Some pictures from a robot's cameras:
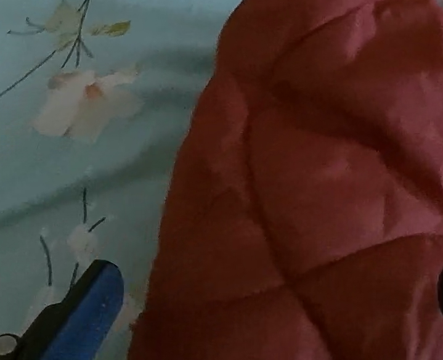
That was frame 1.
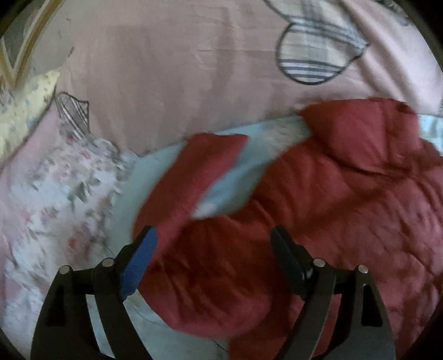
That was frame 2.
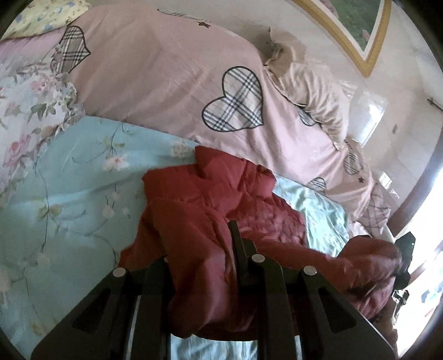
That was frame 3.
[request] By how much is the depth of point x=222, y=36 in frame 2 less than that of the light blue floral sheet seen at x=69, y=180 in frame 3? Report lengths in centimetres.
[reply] 6.3
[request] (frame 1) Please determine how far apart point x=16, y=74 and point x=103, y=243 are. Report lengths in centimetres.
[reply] 12.5
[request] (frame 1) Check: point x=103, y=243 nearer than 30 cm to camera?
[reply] yes
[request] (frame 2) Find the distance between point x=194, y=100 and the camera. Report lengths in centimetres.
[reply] 29.7
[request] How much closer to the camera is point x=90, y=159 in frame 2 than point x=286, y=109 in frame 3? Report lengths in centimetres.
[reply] 17.5
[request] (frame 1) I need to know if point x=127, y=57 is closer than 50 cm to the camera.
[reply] yes
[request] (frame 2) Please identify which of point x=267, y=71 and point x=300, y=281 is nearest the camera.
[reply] point x=300, y=281
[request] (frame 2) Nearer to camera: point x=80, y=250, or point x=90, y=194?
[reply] point x=80, y=250
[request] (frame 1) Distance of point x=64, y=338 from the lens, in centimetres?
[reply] 7.9
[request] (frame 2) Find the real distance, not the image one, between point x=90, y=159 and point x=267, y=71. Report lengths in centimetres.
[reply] 39.1
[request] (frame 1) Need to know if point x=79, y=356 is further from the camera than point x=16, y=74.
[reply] no
